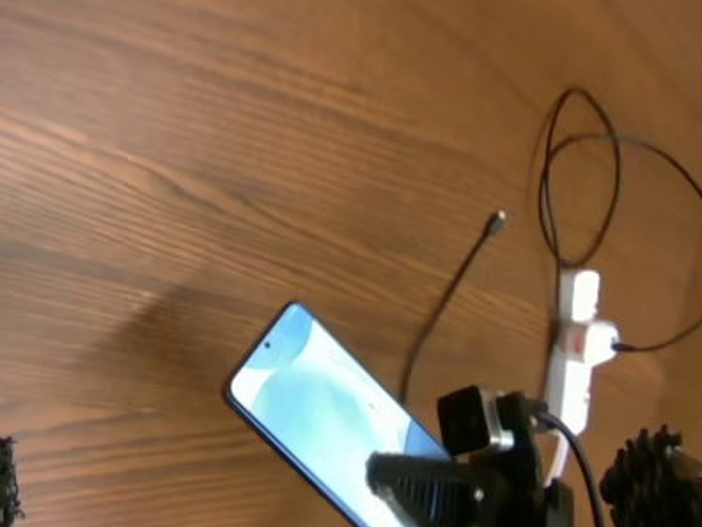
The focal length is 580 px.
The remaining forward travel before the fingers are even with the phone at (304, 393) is 169 millimetres.
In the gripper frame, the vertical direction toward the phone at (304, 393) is down.
